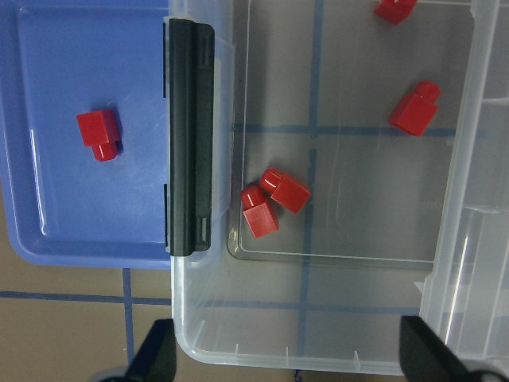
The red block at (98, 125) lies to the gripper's left.
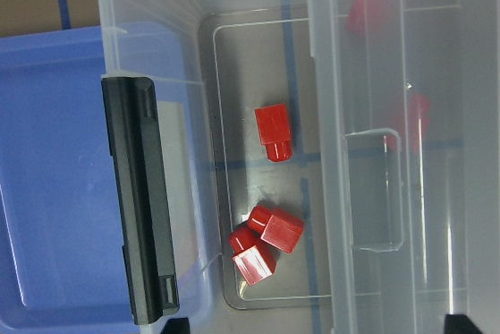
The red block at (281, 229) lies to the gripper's left.
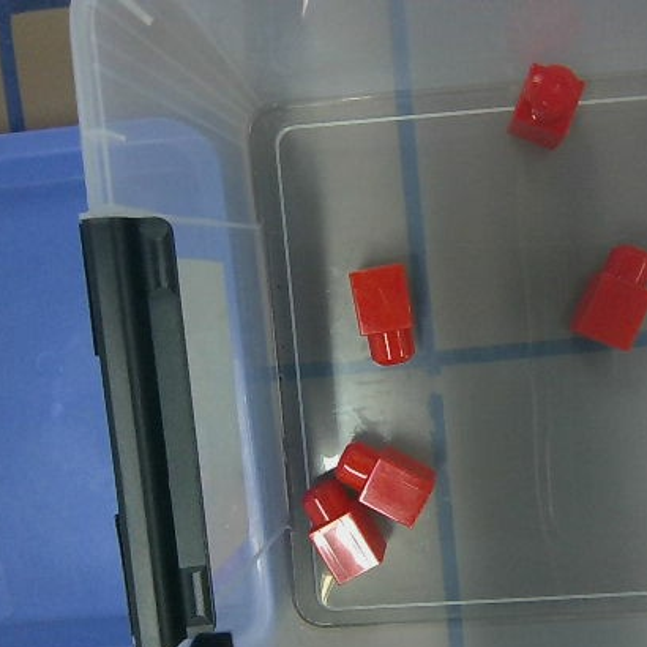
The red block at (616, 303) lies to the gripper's right.
